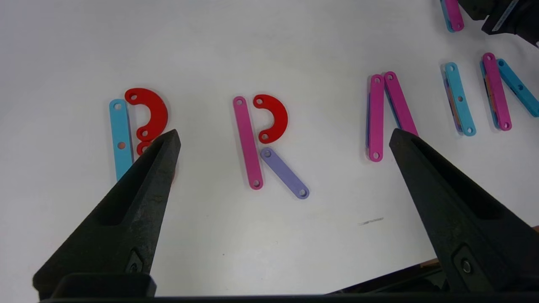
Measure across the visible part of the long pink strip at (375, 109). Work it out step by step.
Actual span ≈ 13.1 cm
Edge pixels: (375, 161), (376, 74)
Apparent span = √((376 − 375)² + (161 − 74)²) = 87 px
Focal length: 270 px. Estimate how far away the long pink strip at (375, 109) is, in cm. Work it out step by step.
Distance = focal length × actual span ÷ apparent span = 270 × 13.1 ÷ 87 = 40.7 cm
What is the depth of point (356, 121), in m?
0.398
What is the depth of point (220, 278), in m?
0.341
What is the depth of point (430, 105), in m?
0.419
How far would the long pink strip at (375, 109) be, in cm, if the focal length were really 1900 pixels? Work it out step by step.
Distance = focal length × actual span ÷ apparent span = 1900 × 13.1 ÷ 87 = 286.1 cm
